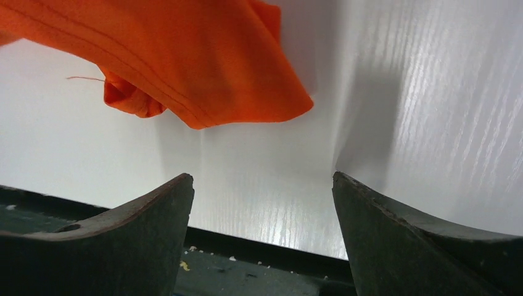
To be in line with the orange t-shirt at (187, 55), the fingertips should slide 35 millimetres left.
The fingertips would draw level with the orange t-shirt after a forward move of 30 millimetres.
